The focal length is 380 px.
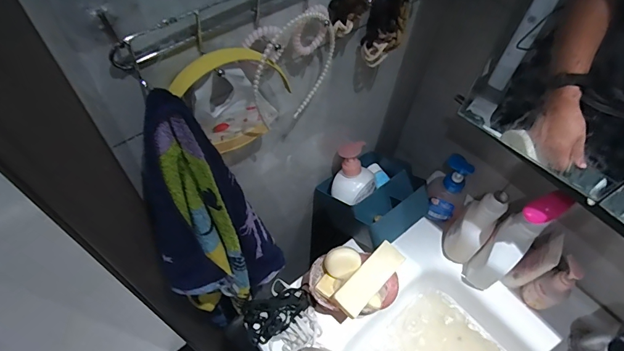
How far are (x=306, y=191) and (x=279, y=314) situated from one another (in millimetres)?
236

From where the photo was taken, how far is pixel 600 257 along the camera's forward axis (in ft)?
2.31

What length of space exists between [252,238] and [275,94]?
0.20m

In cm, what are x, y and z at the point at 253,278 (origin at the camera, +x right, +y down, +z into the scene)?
(-9.6, 17.1, 63.3)

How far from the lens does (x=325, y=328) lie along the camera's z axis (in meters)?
0.67

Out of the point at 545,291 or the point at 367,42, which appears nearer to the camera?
the point at 367,42

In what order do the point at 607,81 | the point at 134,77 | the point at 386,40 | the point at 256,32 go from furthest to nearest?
the point at 607,81, the point at 386,40, the point at 256,32, the point at 134,77

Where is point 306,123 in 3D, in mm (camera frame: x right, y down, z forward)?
(-8, -79, 581)

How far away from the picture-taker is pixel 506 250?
63.5 cm

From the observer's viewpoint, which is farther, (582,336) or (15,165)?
(582,336)

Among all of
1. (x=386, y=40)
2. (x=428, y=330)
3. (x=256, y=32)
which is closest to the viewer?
(x=256, y=32)

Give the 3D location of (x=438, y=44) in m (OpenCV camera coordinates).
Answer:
(0.227, -0.235, 0.689)

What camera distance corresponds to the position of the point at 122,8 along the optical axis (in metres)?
0.29

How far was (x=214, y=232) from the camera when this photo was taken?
18.42 inches

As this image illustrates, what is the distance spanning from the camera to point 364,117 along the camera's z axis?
0.70 m

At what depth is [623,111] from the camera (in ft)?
2.83

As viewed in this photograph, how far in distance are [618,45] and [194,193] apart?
933 millimetres

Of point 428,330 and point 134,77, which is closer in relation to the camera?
point 134,77

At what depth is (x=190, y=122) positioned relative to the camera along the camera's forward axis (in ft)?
1.17

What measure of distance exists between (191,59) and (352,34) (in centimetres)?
23.7

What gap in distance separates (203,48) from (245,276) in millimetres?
351

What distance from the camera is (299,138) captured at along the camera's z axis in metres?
0.60

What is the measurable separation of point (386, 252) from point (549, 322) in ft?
1.13
